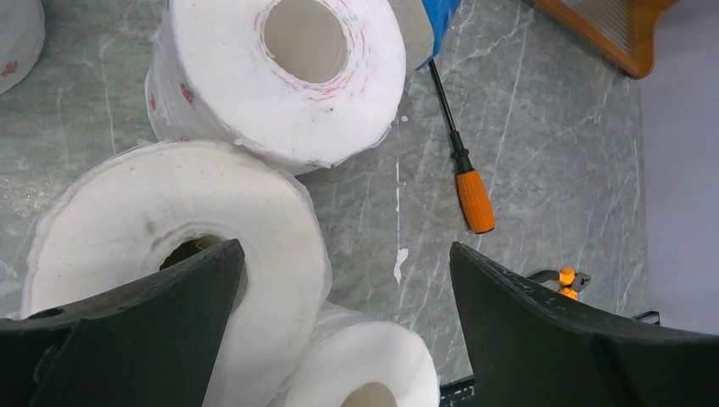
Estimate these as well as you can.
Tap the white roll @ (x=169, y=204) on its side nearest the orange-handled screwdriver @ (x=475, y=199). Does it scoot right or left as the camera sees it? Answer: Left.
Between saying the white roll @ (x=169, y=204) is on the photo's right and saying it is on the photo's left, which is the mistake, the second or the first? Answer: The first.
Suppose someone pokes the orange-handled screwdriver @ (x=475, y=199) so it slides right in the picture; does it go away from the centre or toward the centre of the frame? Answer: Away from the centre.
